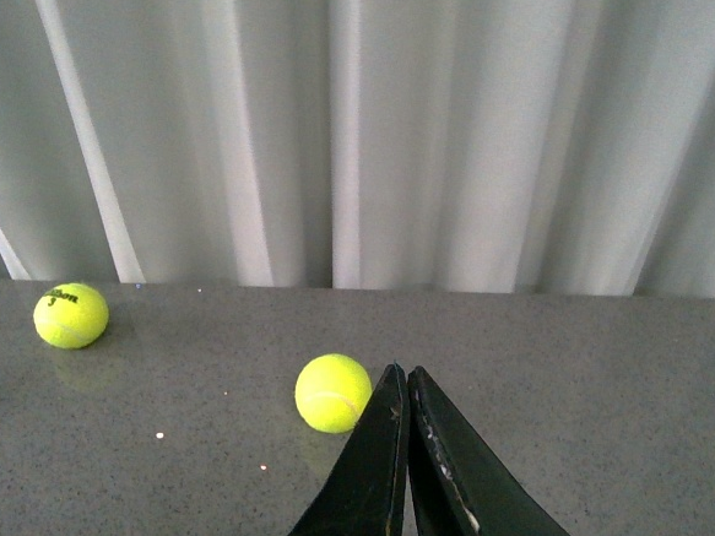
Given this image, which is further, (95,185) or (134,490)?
(95,185)

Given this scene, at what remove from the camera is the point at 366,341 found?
55.6 cm

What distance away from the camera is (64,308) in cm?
49.9

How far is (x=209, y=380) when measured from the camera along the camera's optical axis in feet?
1.636

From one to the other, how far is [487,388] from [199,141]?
0.418 meters

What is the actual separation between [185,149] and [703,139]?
59.2cm

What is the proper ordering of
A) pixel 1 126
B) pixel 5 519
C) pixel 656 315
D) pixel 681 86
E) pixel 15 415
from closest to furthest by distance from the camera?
pixel 5 519
pixel 15 415
pixel 681 86
pixel 1 126
pixel 656 315

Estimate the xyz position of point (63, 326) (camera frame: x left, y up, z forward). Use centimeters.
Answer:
(30.4, -6.1, 49.8)

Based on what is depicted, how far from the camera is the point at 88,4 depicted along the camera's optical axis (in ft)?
1.489

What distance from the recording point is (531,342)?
22.00 inches

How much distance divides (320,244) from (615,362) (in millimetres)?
371

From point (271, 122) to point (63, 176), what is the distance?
11.05 inches

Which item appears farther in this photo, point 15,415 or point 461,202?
point 461,202

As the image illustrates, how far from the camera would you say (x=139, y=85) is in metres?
0.512

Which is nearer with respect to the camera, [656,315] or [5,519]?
[5,519]

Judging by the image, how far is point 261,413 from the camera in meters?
0.461

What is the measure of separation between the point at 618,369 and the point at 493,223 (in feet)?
0.693

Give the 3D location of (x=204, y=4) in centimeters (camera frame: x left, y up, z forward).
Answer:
(14.7, 25.3, 46.5)

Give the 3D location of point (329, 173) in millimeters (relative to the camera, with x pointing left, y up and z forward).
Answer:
(34, 112, 582)

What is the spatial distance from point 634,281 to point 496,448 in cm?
35.0

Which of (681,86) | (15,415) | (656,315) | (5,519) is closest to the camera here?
(5,519)

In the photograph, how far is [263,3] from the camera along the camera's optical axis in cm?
45.8

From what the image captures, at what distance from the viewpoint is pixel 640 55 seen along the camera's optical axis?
1.632ft
